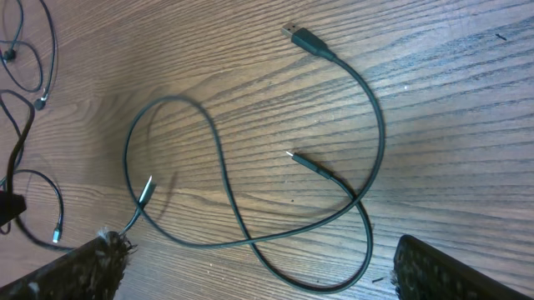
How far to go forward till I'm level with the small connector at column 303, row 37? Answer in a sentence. The forward offset of the small connector at column 303, row 37 from the gripper's fingertips along the tool axis is 0.166 m.
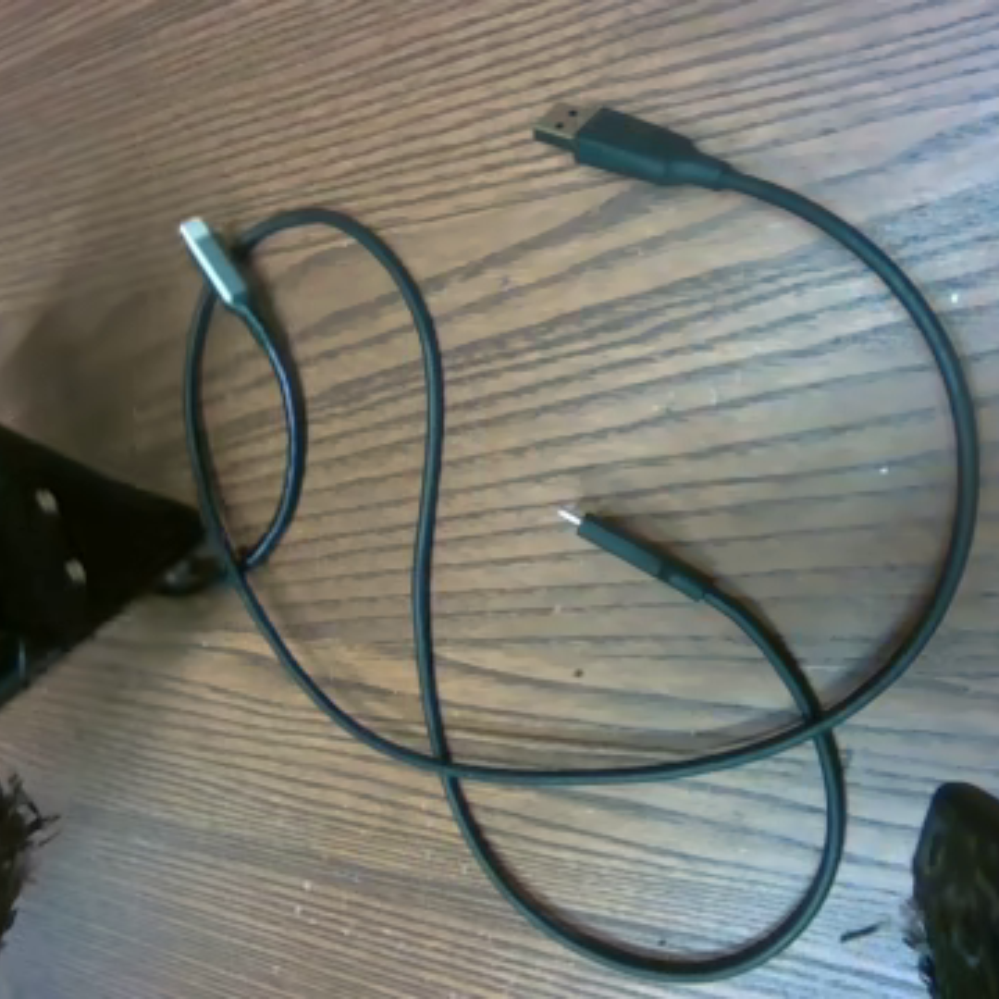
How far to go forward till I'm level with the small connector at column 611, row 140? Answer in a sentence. The forward offset of the small connector at column 611, row 140 from the gripper's fingertips along the tool axis is 0.164 m.
